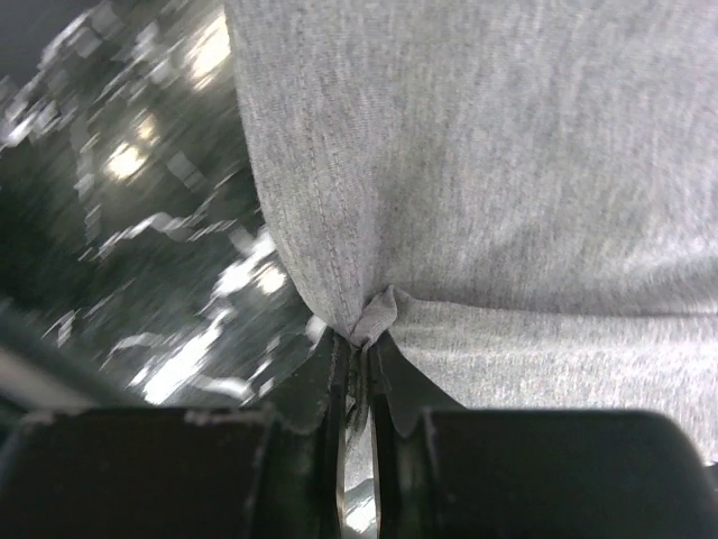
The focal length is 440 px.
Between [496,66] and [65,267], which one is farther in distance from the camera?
[65,267]

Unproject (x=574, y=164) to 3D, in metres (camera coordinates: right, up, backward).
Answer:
(0.060, 0.031, -0.123)

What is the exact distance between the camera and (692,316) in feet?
0.475

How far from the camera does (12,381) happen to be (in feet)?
0.543

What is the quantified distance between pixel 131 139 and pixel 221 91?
0.030 m

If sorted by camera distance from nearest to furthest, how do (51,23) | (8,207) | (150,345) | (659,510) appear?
(659,510)
(51,23)
(8,207)
(150,345)

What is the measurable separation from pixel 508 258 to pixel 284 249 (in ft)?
0.227

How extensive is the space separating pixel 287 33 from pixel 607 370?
14.9cm

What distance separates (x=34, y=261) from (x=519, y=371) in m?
0.167

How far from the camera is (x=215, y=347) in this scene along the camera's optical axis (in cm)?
15.6

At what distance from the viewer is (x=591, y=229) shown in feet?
0.429

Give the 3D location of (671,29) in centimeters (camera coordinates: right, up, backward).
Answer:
(7.8, 6.2, -11.0)

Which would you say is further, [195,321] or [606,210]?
[195,321]

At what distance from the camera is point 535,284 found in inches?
5.50

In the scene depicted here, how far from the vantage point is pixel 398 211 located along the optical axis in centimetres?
13.0

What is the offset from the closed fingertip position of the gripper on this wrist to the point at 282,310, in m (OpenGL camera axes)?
(-0.026, 0.007, -0.001)

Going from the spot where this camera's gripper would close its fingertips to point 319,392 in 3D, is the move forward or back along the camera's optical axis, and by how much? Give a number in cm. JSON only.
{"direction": "back", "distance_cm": 6.2}

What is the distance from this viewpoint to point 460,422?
1.42 inches

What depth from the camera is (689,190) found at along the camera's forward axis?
0.414ft

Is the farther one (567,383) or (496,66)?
(567,383)

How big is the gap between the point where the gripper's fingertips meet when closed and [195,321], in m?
0.056

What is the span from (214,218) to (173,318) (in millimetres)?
41

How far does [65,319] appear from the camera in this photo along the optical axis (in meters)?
0.150

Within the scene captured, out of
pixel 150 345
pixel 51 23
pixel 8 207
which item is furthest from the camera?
pixel 150 345

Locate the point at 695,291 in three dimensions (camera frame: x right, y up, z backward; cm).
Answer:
(10.8, -0.6, -14.2)

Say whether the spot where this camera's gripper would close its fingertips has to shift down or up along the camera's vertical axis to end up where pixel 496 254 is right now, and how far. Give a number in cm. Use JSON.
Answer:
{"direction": "up", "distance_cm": 2.6}

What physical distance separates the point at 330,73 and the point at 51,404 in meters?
0.163
